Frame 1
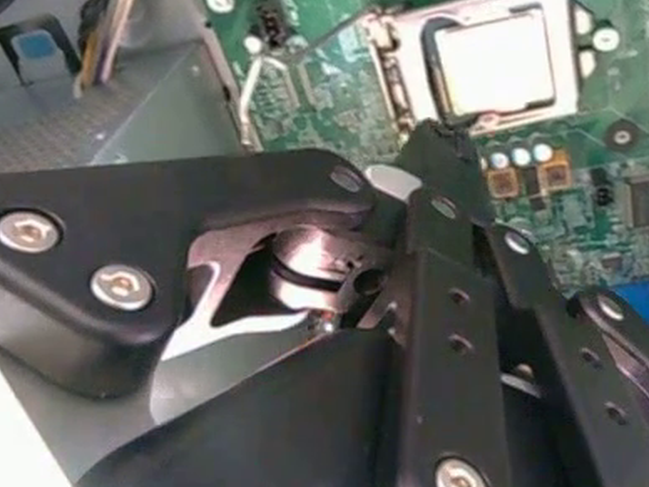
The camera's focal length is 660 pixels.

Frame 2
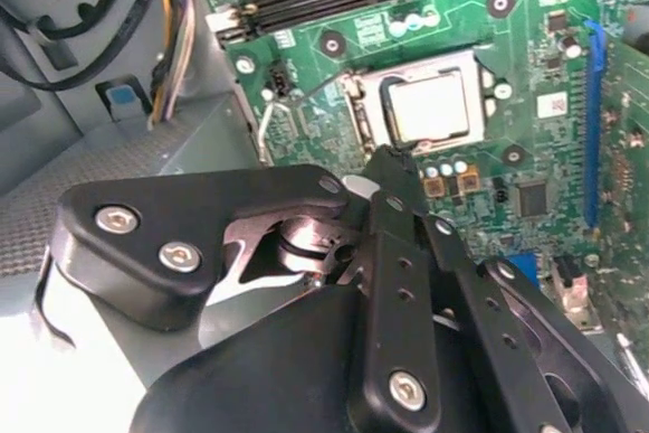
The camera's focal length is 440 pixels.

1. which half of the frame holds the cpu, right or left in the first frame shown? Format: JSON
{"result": "right"}
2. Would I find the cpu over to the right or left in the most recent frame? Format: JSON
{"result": "right"}
